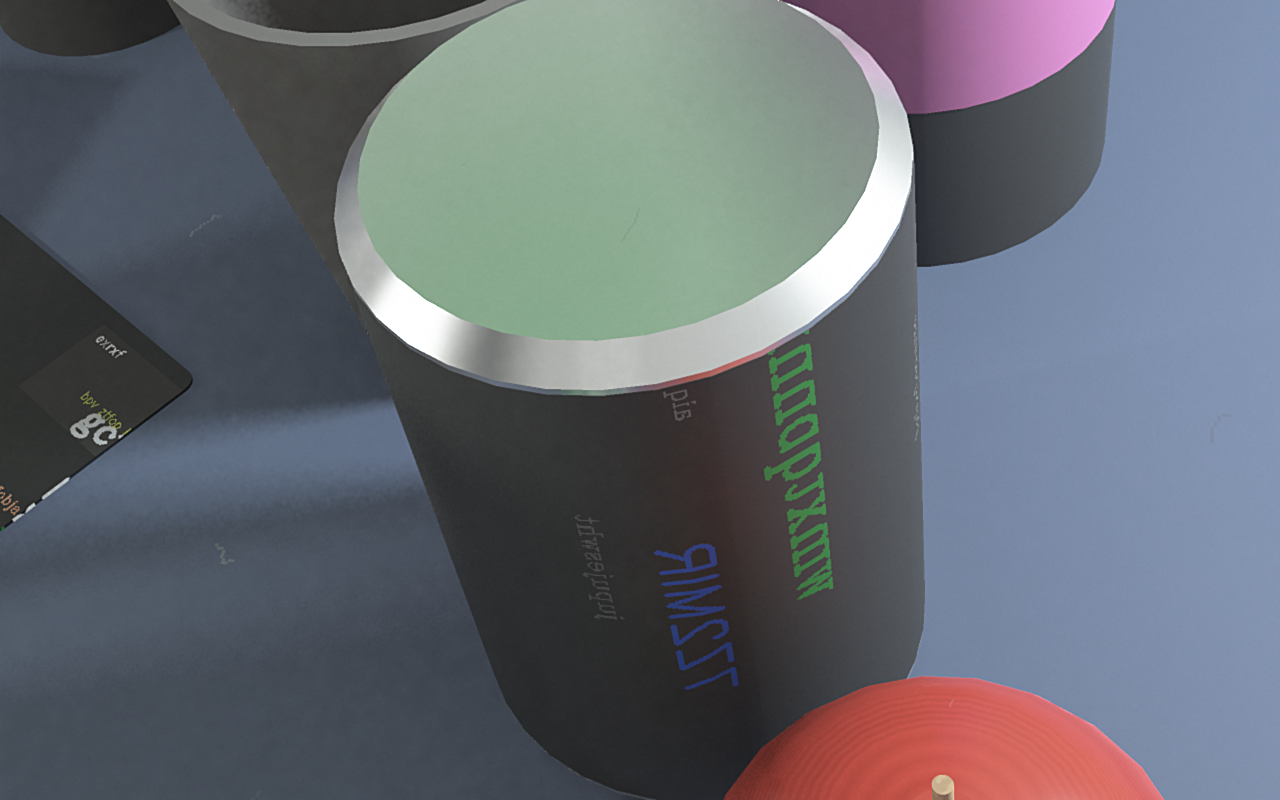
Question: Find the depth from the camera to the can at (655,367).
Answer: 21.1 centimeters.

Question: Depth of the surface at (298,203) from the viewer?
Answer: 32.4 centimeters.

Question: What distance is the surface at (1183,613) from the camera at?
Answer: 30.4 centimeters.

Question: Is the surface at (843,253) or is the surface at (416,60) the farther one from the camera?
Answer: The surface at (416,60).

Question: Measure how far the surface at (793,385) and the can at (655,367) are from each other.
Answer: 1.9 centimeters.

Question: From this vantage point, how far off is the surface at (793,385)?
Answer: 22.0 centimeters.

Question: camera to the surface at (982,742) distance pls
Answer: 22.8 centimeters.

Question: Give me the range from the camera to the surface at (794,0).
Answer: 32.0 centimeters.

